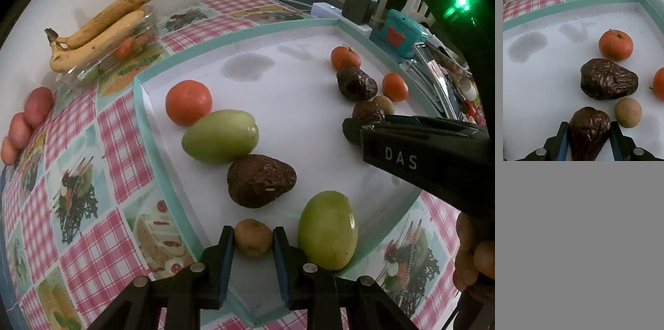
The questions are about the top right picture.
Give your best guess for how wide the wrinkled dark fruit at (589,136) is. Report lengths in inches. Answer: About 1.2 in
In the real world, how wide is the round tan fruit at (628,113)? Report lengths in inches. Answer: About 0.9 in
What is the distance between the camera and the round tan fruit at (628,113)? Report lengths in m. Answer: About 0.111 m
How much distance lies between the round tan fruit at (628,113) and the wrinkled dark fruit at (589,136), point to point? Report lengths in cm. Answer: About 3.8 cm
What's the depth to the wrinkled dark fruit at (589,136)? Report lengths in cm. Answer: About 9.9 cm
